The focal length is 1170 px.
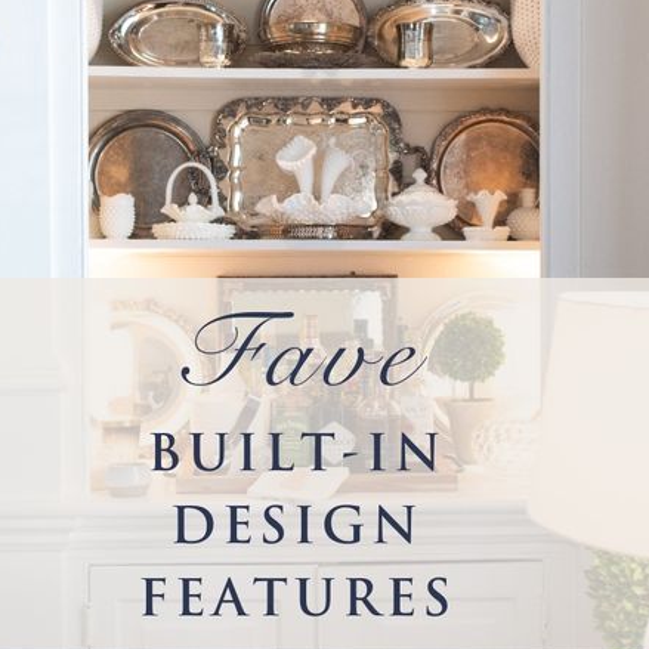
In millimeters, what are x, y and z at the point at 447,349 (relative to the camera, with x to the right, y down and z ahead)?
(283, 57, 2722)

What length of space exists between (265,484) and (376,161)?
0.81 meters

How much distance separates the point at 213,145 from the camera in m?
2.77

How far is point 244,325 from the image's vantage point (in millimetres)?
2774

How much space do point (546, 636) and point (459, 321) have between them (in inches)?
28.2

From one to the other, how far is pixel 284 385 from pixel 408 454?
0.33 meters

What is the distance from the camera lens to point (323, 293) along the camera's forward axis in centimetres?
277

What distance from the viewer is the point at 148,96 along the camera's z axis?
2768 millimetres

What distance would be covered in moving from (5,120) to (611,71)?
48.6 inches

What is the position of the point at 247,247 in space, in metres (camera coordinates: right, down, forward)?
(-0.17, -0.17, 2.54)

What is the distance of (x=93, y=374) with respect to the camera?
2.67 meters

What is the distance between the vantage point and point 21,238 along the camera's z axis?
7.64 feet

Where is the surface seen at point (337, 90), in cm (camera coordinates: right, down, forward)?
(3, -56, 278)

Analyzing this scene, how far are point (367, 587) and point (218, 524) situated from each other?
1.11ft

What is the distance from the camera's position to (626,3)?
2391mm

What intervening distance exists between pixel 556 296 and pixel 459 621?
2.33 feet

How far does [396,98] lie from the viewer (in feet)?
9.21

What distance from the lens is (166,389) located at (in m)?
2.70
